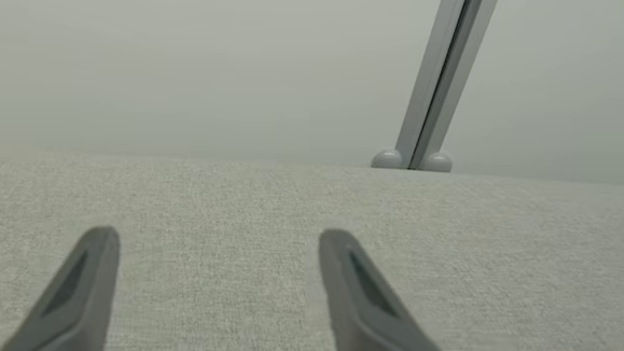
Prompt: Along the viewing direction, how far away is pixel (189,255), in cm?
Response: 27.9 cm

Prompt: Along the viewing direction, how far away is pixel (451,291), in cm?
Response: 29.0 cm

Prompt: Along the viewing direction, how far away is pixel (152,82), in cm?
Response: 63.1 cm

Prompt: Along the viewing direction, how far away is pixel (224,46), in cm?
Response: 62.5 cm

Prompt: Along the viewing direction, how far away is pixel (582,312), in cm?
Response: 29.5 cm

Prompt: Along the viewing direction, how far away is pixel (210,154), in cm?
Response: 69.0 cm

